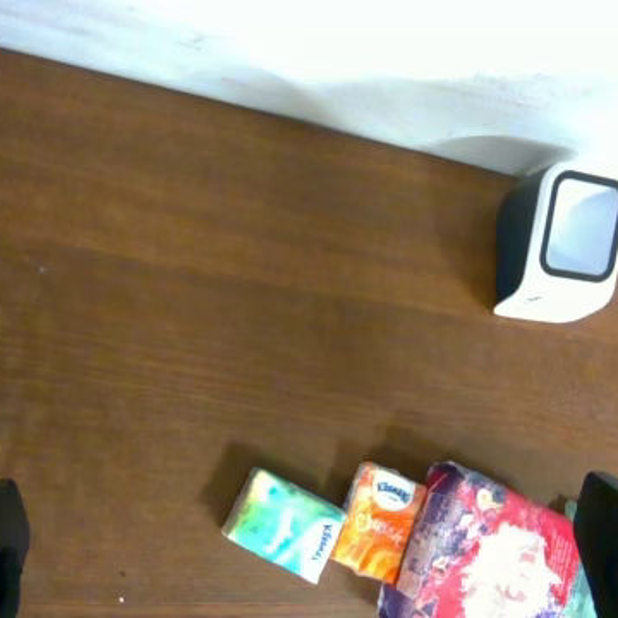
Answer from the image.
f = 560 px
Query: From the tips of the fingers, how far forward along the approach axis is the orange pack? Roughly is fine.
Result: ~25 centimeters
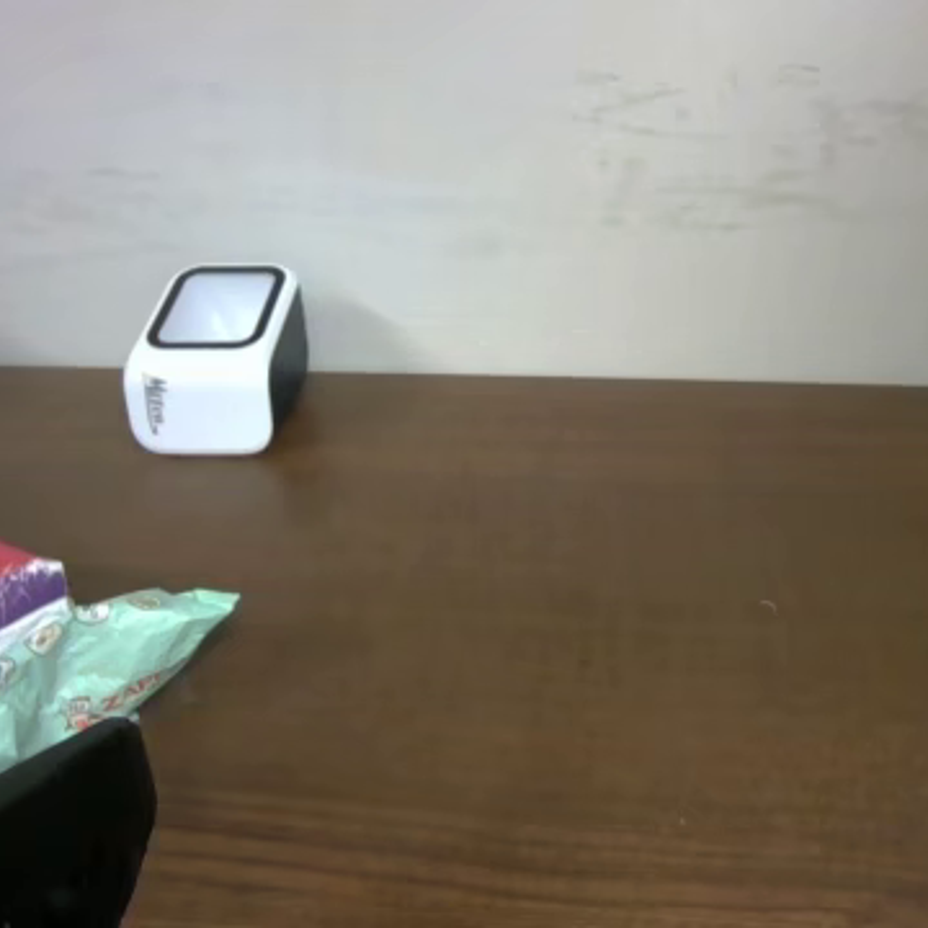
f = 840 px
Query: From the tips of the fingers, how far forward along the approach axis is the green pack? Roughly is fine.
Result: ~18 centimeters
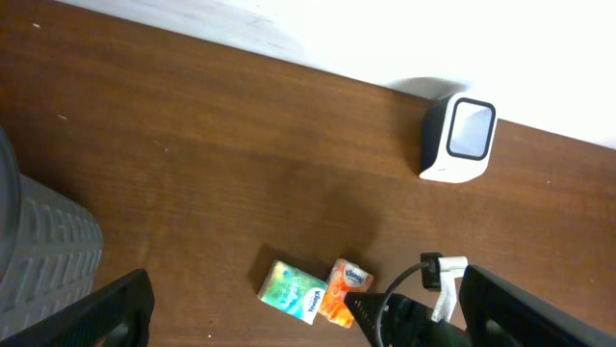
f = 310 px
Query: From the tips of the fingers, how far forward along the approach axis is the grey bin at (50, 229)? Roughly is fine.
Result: ~11 centimeters
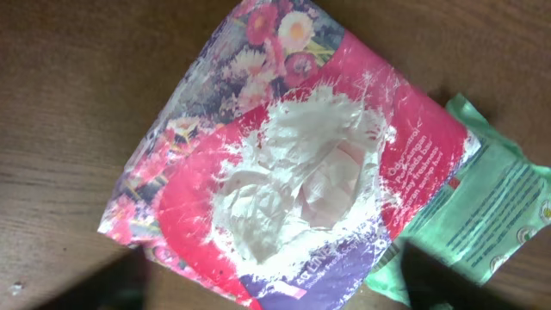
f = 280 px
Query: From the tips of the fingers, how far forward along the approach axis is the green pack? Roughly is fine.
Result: ~6 centimeters
